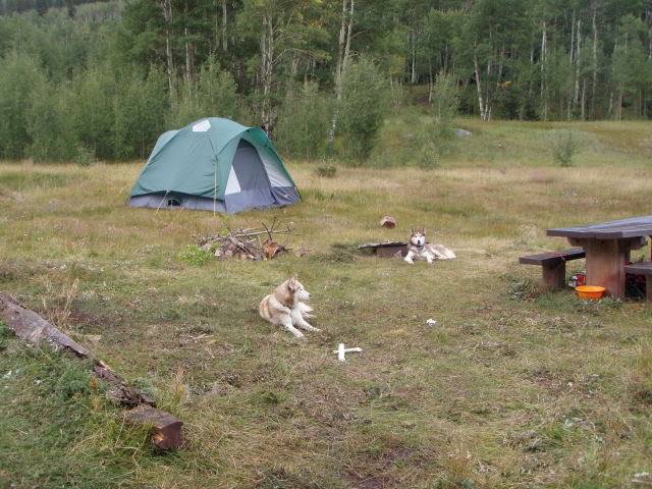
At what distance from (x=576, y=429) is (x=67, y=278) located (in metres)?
6.49

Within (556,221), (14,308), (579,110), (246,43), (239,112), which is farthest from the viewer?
(579,110)

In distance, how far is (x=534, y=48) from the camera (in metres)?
55.9

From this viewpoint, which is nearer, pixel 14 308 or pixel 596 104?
pixel 14 308

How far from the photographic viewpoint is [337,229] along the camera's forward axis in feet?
45.2

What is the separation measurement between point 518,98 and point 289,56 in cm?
2555

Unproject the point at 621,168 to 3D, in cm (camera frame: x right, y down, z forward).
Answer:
(1238, -318, 2780)

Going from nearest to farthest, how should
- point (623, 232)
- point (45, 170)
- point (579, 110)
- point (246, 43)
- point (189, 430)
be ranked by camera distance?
1. point (189, 430)
2. point (623, 232)
3. point (45, 170)
4. point (246, 43)
5. point (579, 110)

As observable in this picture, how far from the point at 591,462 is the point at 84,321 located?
4.72m

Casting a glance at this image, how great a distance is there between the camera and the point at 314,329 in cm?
684

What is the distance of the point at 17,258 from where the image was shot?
9.91 metres

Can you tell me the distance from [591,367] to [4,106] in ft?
83.1

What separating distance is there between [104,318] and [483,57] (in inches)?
1842

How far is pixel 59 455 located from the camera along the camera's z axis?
3.42m

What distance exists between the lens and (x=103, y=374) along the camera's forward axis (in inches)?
164

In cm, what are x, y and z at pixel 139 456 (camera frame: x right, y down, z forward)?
(-100, 113, 354)

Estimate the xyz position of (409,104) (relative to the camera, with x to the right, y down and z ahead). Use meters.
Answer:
(6.63, -11.19, 53.09)

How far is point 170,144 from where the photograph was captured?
1598 cm

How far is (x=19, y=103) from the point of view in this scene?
25.5m

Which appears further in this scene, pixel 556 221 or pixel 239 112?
pixel 239 112

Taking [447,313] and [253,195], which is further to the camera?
[253,195]

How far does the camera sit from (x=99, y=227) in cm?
1285

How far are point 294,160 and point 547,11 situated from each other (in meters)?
34.4
